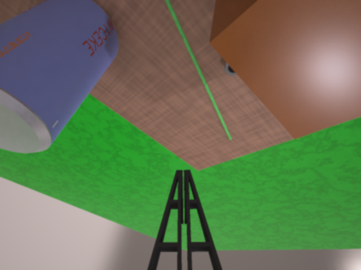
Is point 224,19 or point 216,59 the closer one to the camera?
point 224,19

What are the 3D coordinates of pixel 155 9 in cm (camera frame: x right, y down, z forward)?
(-2.1, -10.5, 16.5)

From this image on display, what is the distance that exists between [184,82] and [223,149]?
0.126m

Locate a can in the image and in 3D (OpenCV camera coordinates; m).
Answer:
(50,69), at (-0.076, -0.039, 0.116)

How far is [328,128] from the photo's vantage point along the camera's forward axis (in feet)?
4.699

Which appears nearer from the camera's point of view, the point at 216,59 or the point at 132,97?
the point at 216,59

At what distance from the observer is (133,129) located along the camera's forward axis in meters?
1.801

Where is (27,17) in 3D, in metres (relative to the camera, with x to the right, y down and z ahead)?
(-0.097, -0.075, 0.126)

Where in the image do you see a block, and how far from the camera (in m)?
[295, 57], 0.081 m

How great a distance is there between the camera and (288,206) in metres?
2.471

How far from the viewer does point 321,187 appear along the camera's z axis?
2035mm

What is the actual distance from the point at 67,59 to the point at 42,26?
0.024 m

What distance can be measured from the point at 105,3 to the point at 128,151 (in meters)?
2.019

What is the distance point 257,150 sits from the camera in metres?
0.282

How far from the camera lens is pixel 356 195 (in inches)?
80.71

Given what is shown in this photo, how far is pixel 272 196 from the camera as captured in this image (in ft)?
7.754

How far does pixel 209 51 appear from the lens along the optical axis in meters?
0.185

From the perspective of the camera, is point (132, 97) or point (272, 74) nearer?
point (272, 74)

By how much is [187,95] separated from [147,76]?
0.050 m
